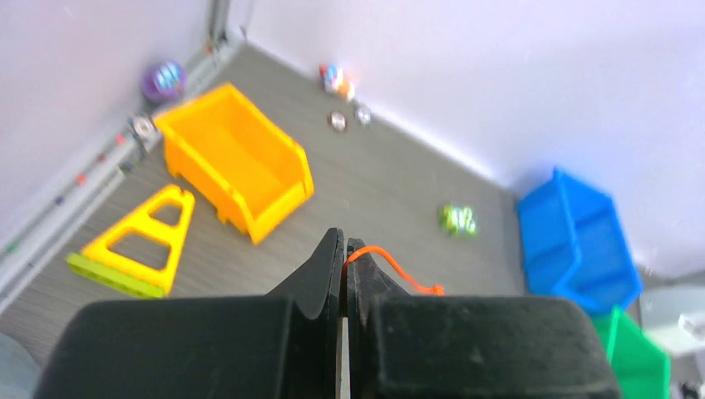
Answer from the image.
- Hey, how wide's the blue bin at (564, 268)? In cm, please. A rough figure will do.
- My estimate is 20 centimetres.
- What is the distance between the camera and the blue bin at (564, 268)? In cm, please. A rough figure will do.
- Looks like 58 centimetres.
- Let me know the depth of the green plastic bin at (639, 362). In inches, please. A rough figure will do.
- It's roughly 24 inches from the lens.
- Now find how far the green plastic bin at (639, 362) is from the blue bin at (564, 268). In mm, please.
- I'd say 222 millimetres.
